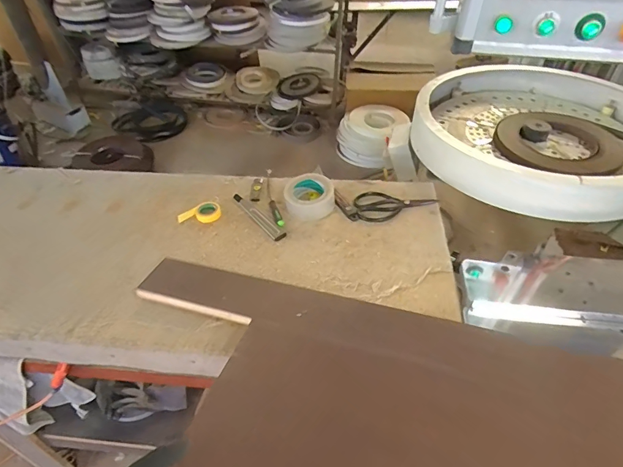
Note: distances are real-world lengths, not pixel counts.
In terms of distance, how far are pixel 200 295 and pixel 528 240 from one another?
1979mm

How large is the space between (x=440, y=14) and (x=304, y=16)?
1971 mm

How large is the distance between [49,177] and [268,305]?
0.70 metres

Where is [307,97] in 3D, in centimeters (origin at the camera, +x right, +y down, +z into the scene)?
(-2.6, -93.4, 280.3)

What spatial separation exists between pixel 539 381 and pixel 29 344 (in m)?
0.86

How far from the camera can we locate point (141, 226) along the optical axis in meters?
0.91

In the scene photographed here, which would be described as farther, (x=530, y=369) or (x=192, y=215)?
(x=192, y=215)

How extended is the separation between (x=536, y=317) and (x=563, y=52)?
502 millimetres

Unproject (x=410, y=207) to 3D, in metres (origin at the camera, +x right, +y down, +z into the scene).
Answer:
(0.231, -0.061, 0.954)

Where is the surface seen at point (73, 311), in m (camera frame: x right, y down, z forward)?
(-0.446, 0.146, 0.745)

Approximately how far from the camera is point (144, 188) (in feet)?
3.42

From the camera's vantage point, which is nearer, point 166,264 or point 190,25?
point 166,264

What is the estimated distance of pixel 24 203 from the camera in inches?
36.21

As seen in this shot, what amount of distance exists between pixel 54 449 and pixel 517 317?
1546 millimetres

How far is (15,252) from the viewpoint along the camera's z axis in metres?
0.86

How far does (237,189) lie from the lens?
99.6 cm

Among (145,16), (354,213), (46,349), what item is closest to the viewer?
(46,349)

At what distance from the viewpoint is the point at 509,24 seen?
0.77 m

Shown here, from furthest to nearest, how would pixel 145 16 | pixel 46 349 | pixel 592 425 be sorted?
1. pixel 145 16
2. pixel 46 349
3. pixel 592 425

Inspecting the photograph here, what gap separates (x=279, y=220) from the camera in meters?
0.91

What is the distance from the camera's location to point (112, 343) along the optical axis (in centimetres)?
71.0

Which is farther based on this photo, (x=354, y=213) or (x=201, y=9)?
(x=201, y=9)

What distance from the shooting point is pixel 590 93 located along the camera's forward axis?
1314mm
